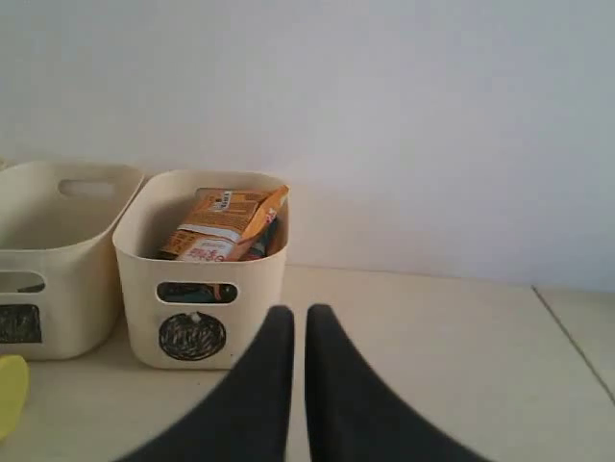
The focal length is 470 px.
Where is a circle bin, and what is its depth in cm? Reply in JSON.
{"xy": [227, 326], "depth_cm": 48.4}
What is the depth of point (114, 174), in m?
0.668
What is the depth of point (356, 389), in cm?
7.9
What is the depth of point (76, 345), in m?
0.511
